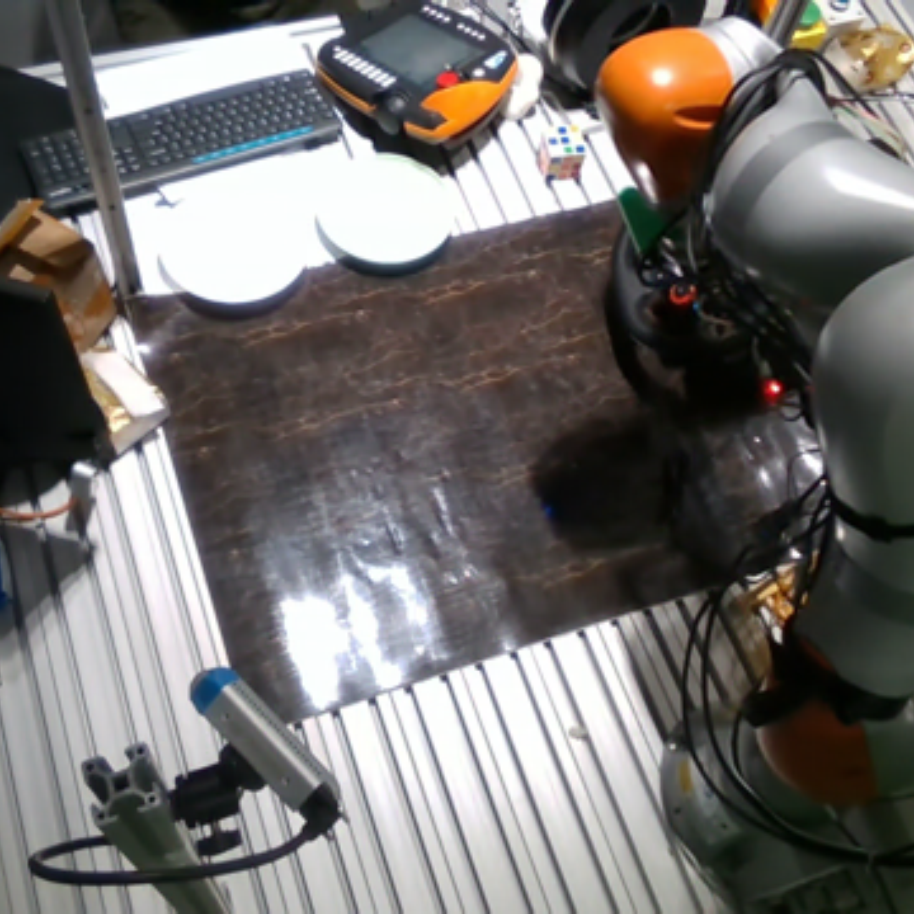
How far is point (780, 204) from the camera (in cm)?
87.1
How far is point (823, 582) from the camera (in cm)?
93.4
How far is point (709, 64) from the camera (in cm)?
100.0
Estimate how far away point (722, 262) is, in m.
1.231
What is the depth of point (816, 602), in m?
0.942
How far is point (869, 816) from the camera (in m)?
0.985
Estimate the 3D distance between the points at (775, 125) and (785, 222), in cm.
9.2
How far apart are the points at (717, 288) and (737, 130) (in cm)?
26.3
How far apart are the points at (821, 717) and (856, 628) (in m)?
0.086
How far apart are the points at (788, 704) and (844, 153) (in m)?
0.443
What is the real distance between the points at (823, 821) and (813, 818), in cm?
1.0
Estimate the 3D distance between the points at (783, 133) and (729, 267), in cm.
35.6
